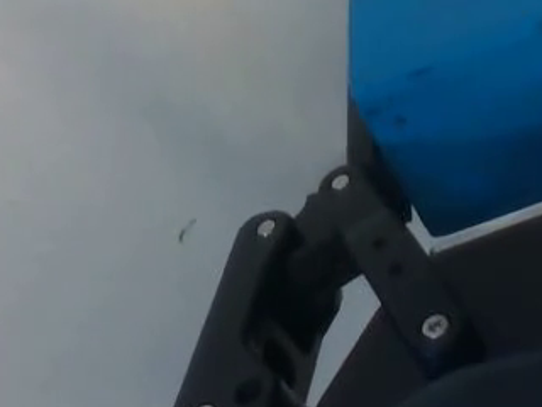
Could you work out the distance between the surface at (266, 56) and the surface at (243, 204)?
0.077 m
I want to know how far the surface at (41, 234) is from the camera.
0.475 m
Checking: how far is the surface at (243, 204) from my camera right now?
0.447 m
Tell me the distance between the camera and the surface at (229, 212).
0.452 m
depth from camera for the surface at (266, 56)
0.396 m
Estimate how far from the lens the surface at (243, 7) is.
0.383 m
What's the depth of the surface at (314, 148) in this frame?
0.421 m
